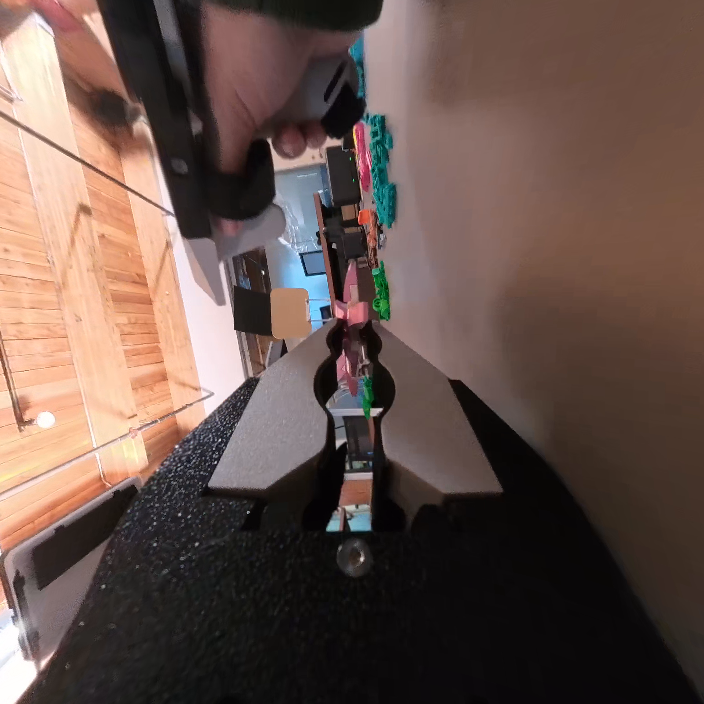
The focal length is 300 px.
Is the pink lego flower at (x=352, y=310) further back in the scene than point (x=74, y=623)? yep
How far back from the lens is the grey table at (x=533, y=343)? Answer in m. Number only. 0.070
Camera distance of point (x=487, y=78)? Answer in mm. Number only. 73
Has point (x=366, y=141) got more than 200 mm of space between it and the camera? yep
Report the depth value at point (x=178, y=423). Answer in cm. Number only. 409.7
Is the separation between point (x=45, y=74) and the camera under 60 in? nope
